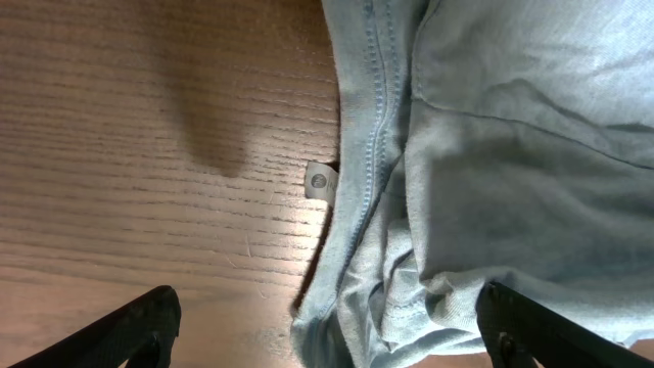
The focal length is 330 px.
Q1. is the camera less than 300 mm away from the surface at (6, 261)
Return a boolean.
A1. True

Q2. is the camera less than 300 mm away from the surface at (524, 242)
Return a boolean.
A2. True

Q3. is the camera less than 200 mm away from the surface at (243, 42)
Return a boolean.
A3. True

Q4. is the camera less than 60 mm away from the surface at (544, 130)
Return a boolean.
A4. False

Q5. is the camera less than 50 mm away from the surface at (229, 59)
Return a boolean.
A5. False

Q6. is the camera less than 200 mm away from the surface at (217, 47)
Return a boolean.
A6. True

